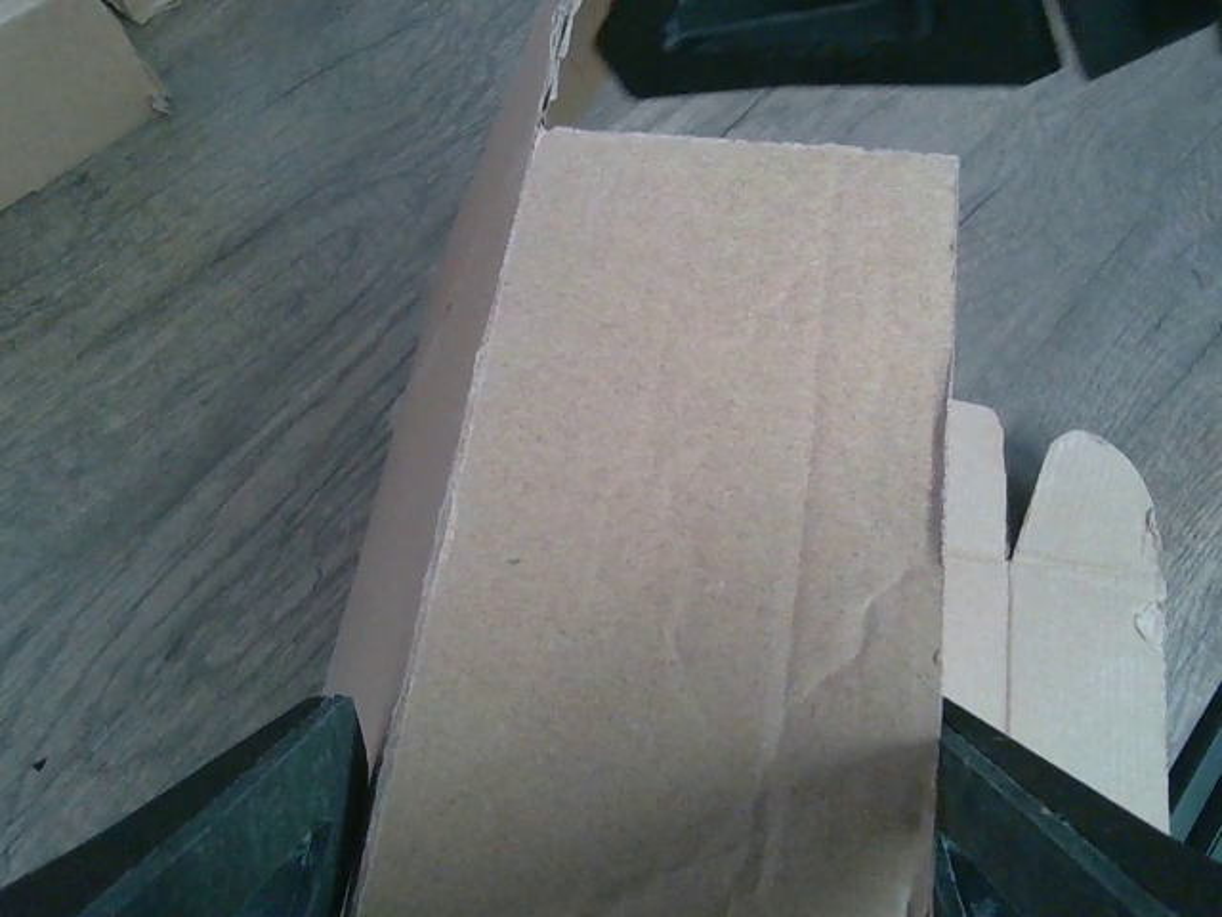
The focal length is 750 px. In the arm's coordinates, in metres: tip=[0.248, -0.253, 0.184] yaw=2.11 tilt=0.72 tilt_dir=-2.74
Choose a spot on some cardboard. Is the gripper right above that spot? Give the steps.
Cardboard: at (79, 86)
Going straight down, the gripper lands at: (623, 737)
Gap right in the image ≈ -0.181 m
Gap up in the image ≈ 0.216 m
Image right, in the arm's axes = (cos(yaw), sin(yaw)) = (cos(2.11), sin(2.11)) = (-0.513, 0.858)
Image up, in the arm's axes = (-sin(yaw), cos(yaw)) = (-0.858, -0.513)
Move = gap right · image right + gap up · image up = -0.181 · (-0.513, 0.858) + 0.216 · (-0.858, -0.513) = (-0.092, -0.266) m
Goal = tip + move = (0.248, -0.253) + (-0.092, -0.266) = (0.156, -0.519) m
Length of the move = √((-0.092)² + (-0.266)²) = 0.281 m
Lined up (within 0.02 m)? 0.281 ≥ 0.02, so no
